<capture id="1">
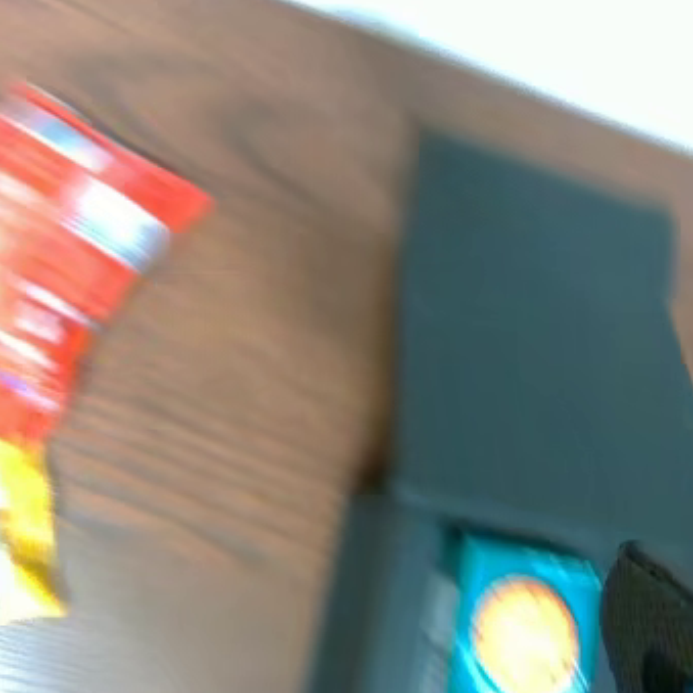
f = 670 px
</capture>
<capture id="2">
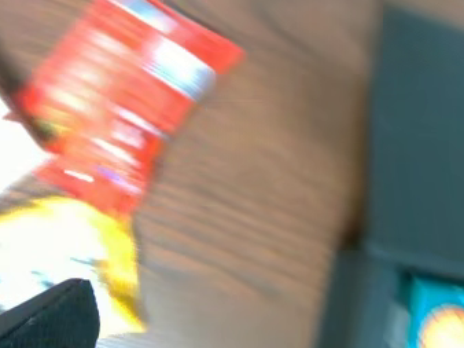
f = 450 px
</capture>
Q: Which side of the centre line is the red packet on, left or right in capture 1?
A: left
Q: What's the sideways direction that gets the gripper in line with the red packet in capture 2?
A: left
